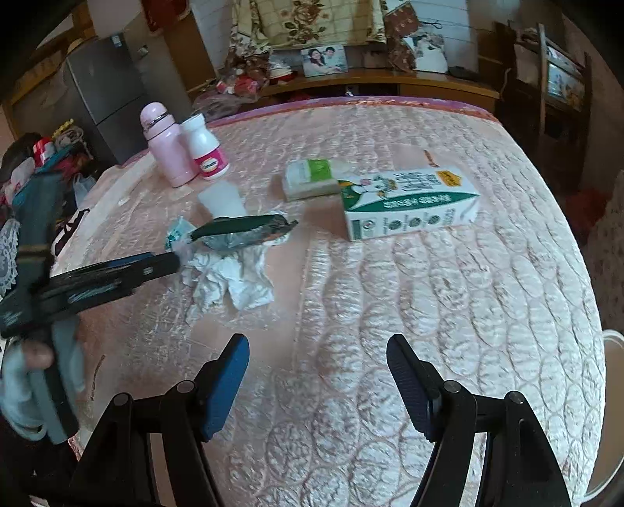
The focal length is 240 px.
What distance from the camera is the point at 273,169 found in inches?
12.03

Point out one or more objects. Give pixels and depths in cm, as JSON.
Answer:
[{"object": "green-and-white carton", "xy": [410, 203], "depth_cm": 16.7}, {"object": "crumpled white tissue", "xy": [230, 281], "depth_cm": 18.4}]

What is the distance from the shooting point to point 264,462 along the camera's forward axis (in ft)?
0.379

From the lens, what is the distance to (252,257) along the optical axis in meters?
0.192

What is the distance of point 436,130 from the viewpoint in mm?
307

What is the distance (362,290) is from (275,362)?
0.264 ft

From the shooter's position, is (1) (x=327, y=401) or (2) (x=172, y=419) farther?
(1) (x=327, y=401)

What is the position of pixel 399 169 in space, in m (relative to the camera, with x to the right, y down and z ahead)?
(0.102, -0.128, 0.254)

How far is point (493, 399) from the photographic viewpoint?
0.062 metres

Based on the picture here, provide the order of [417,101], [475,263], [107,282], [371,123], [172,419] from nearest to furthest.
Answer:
[172,419]
[107,282]
[475,263]
[371,123]
[417,101]

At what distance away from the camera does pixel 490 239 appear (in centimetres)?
17.4

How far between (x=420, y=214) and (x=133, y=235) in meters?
0.398

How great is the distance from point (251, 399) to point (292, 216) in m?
0.172

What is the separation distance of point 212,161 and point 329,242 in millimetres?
243

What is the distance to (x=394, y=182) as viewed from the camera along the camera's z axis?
0.588 feet

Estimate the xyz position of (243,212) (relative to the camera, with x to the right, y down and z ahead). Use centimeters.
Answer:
(-7.7, -6.9, 24.7)

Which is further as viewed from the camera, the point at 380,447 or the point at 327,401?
the point at 327,401

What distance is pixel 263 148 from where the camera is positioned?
1.190 feet
